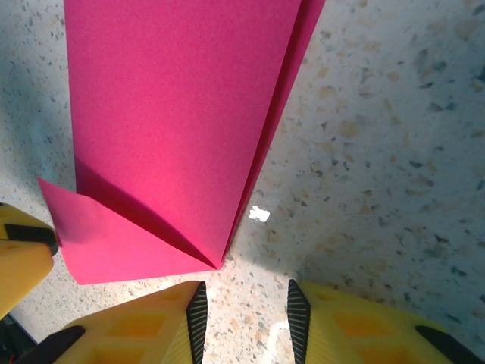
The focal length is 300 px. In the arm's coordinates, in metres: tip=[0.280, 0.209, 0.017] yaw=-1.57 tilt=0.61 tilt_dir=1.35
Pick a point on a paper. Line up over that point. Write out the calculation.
Paper: pixel (176, 81)
Where the gripper would land: (265, 277)
Offset right in the picture ≈ -0.033 m
Offset up in the picture ≈ 0.064 m
Picture right, in the arm's axes = (cos(yaw), sin(yaw)) = (cos(-1.57), sin(-1.57)) = (0.001, -1.000)
Picture up, in the arm's axes = (-sin(yaw), cos(yaw)) = (1.000, 0.001)
Move = offset right × picture right + offset up × picture up = -0.033 × (0.001, -1.000) + 0.064 × (1.000, 0.001) = (0.064, 0.033) m
Target = tip + move = (0.280, 0.209) + (0.064, 0.033) = (0.344, 0.242) m
Distance to move = √(0.064² + 0.033²) = 0.072 m
Lined up before moving (within 0.02 m)? 0.072 ≥ 0.02, so no
